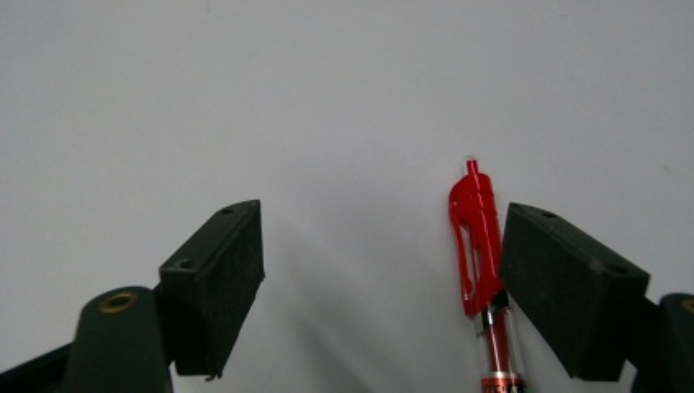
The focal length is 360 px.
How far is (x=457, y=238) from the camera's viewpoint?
12.2 centimetres

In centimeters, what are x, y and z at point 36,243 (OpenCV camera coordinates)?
(-12.3, 1.8, 14.0)

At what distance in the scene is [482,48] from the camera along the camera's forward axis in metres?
0.183

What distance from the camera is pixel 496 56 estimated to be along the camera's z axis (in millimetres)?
179

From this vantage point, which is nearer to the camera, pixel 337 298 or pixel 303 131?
pixel 337 298

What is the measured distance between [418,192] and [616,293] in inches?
3.21

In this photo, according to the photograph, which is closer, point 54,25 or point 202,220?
point 202,220

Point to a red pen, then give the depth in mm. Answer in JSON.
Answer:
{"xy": [478, 246], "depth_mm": 115}

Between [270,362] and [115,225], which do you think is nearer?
[270,362]

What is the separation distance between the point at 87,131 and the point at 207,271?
157mm

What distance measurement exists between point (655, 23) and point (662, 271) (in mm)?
145

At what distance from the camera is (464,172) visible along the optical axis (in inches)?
5.57

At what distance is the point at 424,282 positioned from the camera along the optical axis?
11.9 centimetres

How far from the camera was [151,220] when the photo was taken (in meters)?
0.141

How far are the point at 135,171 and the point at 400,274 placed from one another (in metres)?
0.123

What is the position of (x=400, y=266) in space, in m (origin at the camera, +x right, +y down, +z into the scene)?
(0.019, 0.024, 0.123)

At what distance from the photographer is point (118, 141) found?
0.168 meters

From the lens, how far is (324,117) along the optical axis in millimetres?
165
